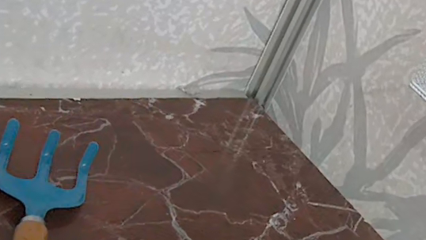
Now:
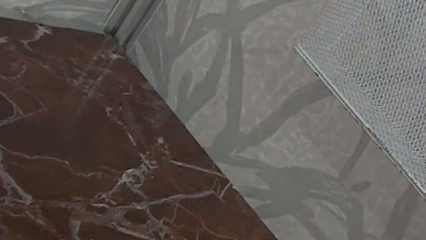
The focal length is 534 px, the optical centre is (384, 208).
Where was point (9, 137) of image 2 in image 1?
[180, 197]
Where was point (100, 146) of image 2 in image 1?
[250, 196]
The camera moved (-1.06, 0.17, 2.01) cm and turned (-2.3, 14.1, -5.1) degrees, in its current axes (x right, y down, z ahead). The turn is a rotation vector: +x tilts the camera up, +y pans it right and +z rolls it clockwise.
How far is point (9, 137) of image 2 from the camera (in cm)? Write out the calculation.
Match in image 1: (180, 197)
Lens distortion: small, but non-square pixels can throw off triangulation
Depth by eye ≈ 47.8 cm
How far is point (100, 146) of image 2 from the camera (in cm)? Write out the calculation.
Match in image 1: (250, 196)
Lens distortion: small
Corrected for the turn = (250, 196) rotated by (2.3, -14.1, 5.1) degrees = (100, 153)
Parallax in y = 153 - 146 = 7 px, too small to triangulate
Depth by eye ≈ 56.1 cm
